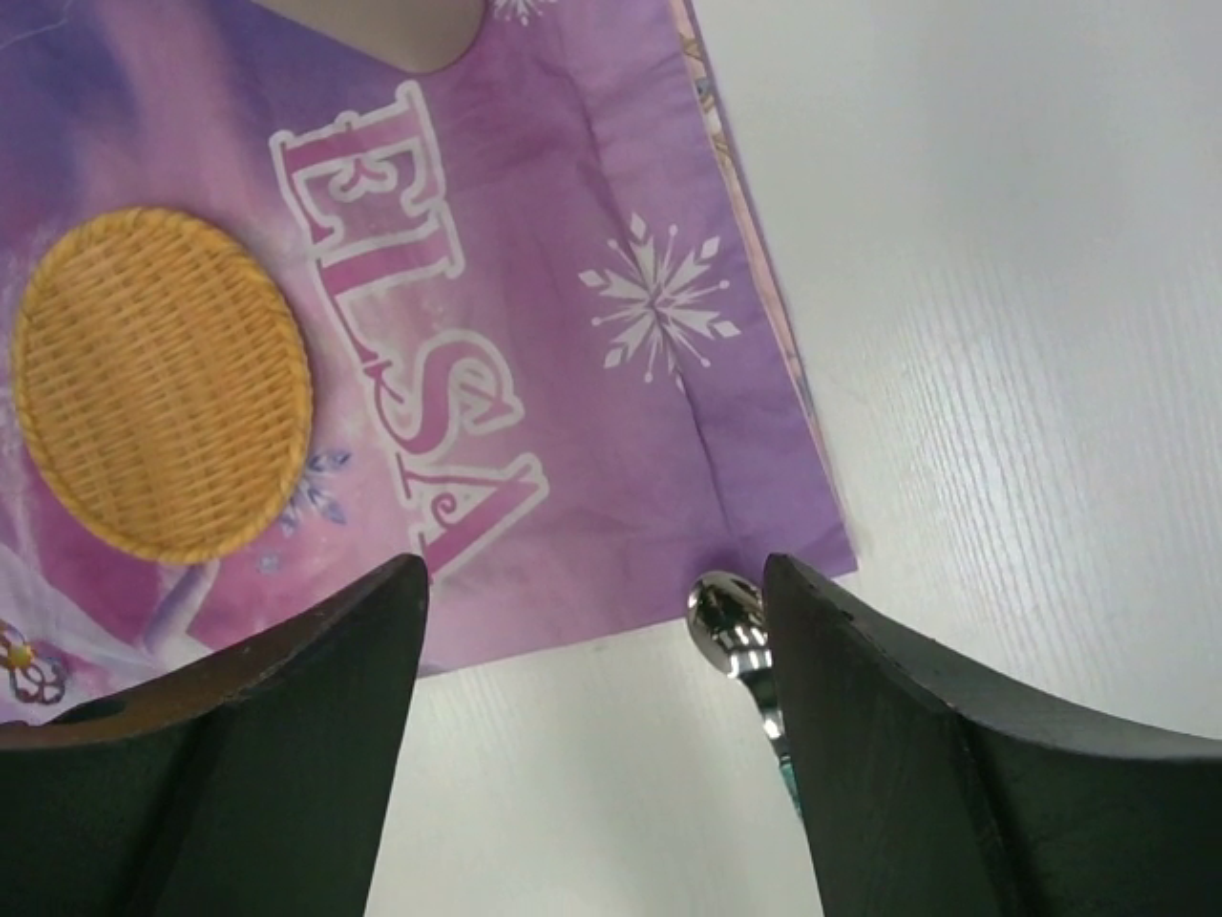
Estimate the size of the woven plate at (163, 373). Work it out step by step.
True size ~ 17.6 cm
Edges: (105, 215), (218, 554)
Apparent size = sqrt((218 - 105)**2 + (554 - 215)**2) = 357 px
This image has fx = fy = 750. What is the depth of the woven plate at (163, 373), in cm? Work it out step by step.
Distance from the camera = focal length * true size / apparent size = 750 * 17.6 / 357 = 37.0 cm
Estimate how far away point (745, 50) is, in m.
0.308
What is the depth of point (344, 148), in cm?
34.6
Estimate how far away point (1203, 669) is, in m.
0.304
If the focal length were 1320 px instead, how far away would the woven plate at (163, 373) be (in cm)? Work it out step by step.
Distance from the camera = focal length * true size / apparent size = 1320 * 17.6 / 357 = 65.1 cm
